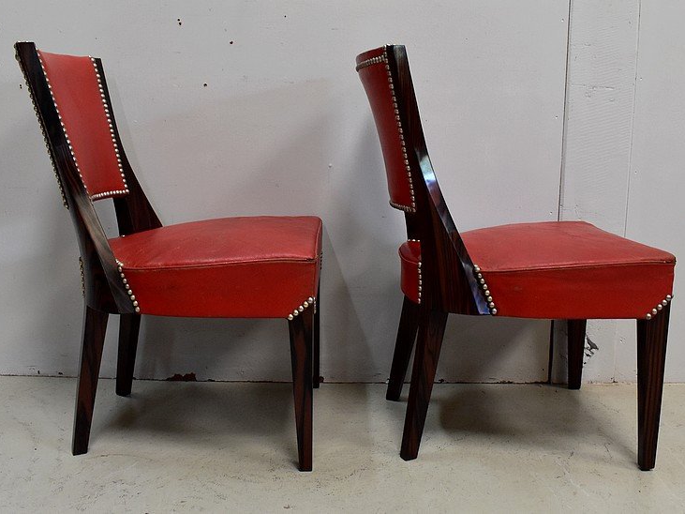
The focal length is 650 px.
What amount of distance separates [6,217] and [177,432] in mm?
813

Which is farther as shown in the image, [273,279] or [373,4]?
[373,4]

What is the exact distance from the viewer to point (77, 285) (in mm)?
1872

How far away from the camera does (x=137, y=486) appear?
1333 millimetres

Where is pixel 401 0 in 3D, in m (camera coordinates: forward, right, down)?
(1.69, 0.15, -0.66)

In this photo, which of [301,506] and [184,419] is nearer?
[301,506]

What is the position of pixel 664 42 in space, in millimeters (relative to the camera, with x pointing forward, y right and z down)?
(1699, 843, -560)

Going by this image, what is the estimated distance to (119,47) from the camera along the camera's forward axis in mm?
1730

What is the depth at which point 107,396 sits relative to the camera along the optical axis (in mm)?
1768

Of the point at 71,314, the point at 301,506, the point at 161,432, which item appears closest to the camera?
the point at 301,506

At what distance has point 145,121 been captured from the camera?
1.77 meters

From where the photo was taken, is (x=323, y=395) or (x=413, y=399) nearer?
(x=413, y=399)

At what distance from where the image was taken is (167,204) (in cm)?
181

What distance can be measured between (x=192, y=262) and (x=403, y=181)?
1.50ft

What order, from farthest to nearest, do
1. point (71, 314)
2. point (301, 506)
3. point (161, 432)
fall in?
point (71, 314) → point (161, 432) → point (301, 506)

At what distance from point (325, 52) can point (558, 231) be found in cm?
76

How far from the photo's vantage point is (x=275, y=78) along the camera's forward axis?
174 cm

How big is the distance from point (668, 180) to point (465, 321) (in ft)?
2.19

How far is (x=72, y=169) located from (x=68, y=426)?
0.66m

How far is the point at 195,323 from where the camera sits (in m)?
1.87

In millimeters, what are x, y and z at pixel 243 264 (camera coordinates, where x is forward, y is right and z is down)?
(1276, -194, 14)

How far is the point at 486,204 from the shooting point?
179cm

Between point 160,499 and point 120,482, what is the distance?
116 mm
